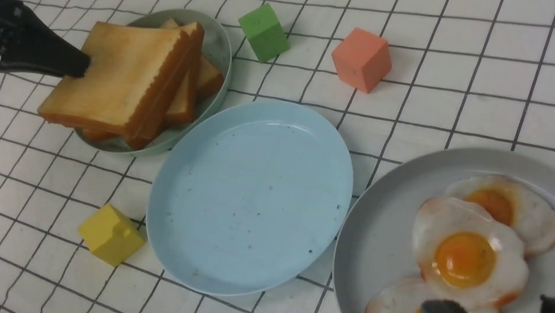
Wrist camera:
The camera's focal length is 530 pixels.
(1) I'm curious how wide the yellow cube near (x=112, y=238) is.
1: 5.8 centimetres
2: 8.2 centimetres
3: 4.1 centimetres
Solution: 3
(2) Could you figure out which of the yellow cube near (x=112, y=238) and the green plate near (x=216, y=44) is farther away?
1: the green plate
2: the yellow cube
Solution: 1
(3) How far from the camera would you say the top slice near (x=102, y=101) is?
1: 48.0 centimetres
2: 25.1 centimetres
Solution: 1
